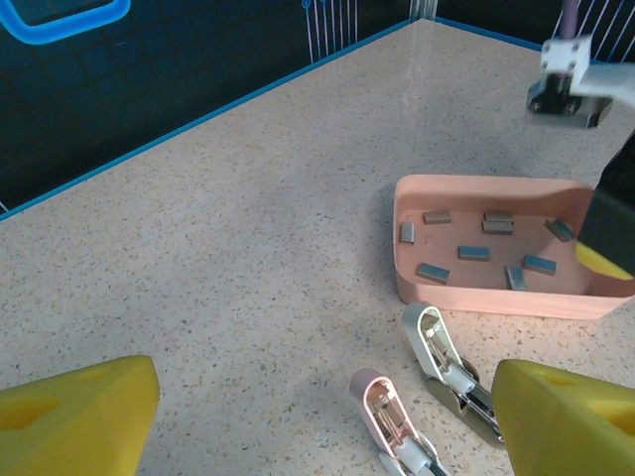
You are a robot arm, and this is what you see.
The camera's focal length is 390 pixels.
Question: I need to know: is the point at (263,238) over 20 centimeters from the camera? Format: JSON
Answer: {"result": true}

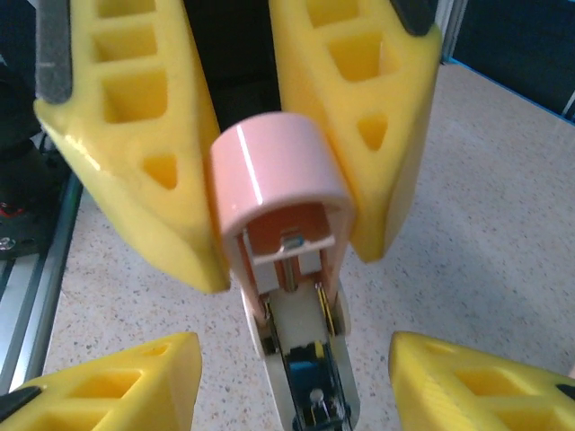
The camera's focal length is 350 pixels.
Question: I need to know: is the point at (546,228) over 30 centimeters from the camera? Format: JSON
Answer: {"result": true}

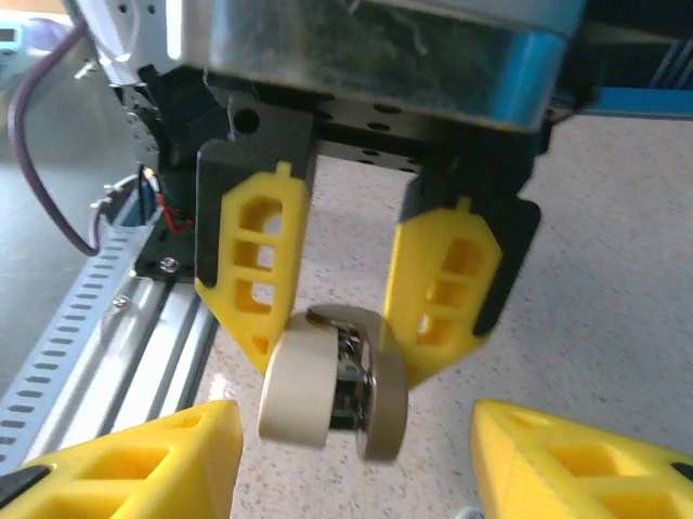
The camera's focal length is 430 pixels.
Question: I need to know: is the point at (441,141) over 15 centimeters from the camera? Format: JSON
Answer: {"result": false}

